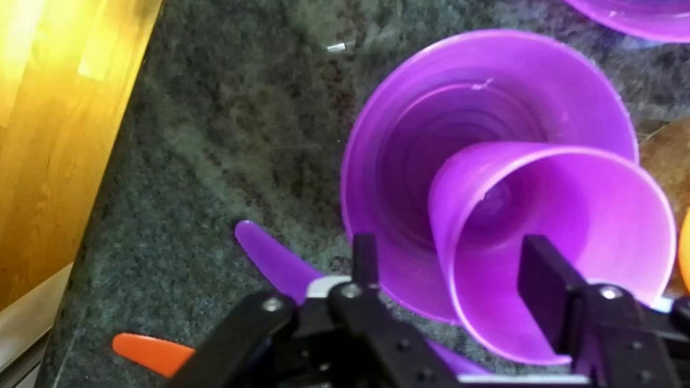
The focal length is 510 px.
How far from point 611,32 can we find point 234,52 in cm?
17.3

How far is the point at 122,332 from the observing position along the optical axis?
0.260 metres

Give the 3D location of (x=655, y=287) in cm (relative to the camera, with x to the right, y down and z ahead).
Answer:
(10.6, 3.2, 17.0)

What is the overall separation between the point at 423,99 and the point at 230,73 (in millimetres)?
89

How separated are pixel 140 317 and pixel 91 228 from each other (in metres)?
0.051

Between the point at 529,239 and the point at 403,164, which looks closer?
the point at 529,239

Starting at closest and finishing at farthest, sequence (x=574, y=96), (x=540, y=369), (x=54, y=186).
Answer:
(x=574, y=96) < (x=540, y=369) < (x=54, y=186)

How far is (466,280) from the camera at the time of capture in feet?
0.690

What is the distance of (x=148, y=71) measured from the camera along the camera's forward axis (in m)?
0.234

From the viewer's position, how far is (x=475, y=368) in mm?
268

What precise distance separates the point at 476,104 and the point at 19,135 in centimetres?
117.6

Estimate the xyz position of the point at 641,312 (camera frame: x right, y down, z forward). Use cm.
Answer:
(6.9, 2.8, 11.6)

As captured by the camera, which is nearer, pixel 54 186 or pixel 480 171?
pixel 480 171

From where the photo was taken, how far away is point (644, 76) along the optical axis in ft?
0.788

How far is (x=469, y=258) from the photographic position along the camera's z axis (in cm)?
23.9

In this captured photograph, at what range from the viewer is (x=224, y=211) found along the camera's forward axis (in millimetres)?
248

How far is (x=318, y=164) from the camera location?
0.802ft
